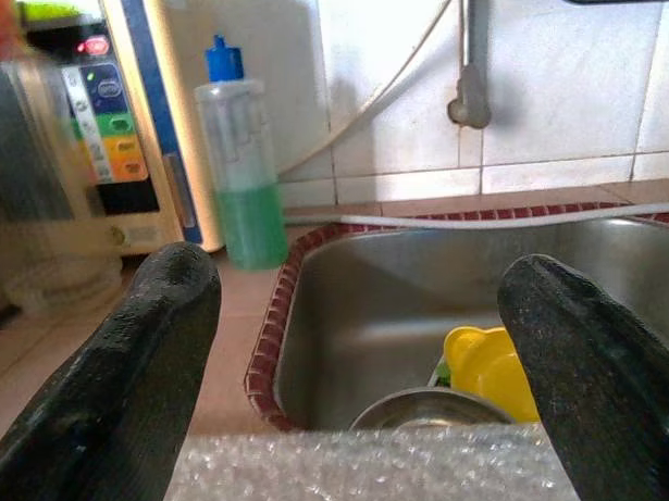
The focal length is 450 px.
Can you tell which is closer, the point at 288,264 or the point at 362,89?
the point at 288,264

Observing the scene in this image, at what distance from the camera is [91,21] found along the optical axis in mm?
344

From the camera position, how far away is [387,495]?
6.92 inches

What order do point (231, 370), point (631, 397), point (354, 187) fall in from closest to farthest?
point (631, 397) < point (231, 370) < point (354, 187)

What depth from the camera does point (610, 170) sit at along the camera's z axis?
1.817 feet

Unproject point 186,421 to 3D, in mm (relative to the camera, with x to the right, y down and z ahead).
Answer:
(-28, 32, 82)

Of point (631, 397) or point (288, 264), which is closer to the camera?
point (631, 397)

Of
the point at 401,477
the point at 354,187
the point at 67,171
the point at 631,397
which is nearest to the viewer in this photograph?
the point at 631,397

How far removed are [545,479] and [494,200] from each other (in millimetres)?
420

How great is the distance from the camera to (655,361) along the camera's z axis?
62mm

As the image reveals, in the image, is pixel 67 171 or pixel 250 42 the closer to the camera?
pixel 67 171

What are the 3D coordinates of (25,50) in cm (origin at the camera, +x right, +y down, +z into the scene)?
(-23.3, -15.1, 32.8)

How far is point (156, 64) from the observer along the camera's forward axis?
355 mm

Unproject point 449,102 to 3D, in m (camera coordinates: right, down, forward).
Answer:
(0.138, -0.178, 0.526)

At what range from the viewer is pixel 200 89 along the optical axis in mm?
367

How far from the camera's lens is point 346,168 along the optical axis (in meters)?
0.570

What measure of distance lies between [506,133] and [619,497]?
1.774 feet

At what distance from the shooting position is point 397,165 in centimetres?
56.5

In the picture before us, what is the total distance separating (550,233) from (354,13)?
0.335m

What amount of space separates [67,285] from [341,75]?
0.369 meters

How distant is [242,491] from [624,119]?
58.4 cm

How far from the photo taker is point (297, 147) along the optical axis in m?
0.560

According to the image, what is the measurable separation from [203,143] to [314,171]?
20.8 cm
